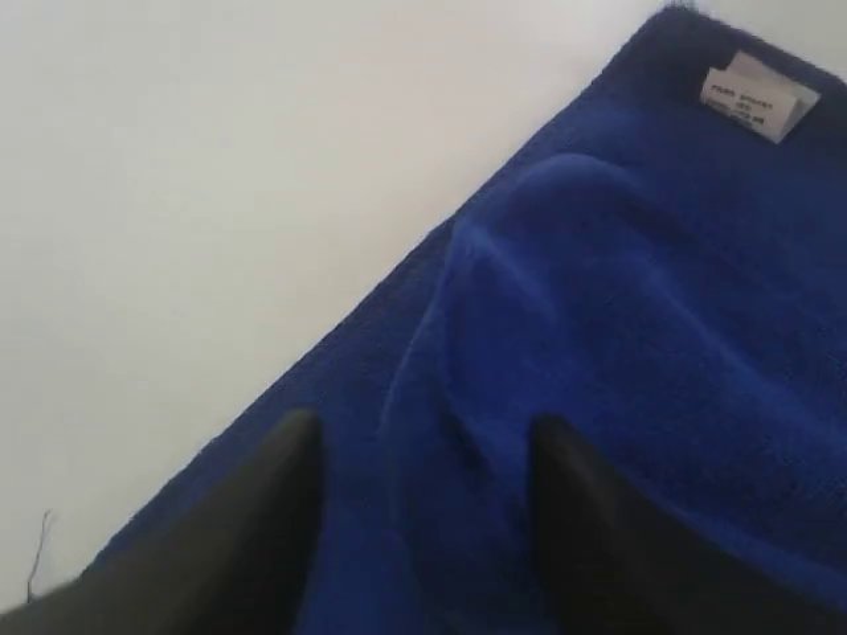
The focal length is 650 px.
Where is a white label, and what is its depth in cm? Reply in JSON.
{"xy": [755, 97], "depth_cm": 18.8}
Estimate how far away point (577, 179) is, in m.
0.19
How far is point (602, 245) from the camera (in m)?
0.19
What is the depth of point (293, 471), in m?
0.10
